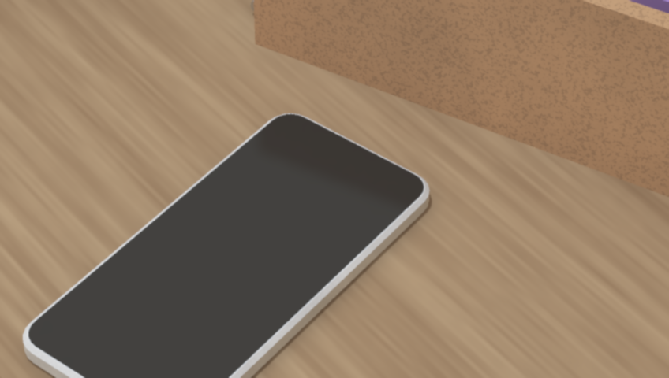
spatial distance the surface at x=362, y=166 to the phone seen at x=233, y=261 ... 7 centimeters.
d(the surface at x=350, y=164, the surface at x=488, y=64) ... 6 centimeters.
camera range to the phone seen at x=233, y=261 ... 66 centimeters.
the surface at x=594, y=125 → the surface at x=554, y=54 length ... 3 centimeters.
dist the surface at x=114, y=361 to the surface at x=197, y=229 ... 7 centimeters.
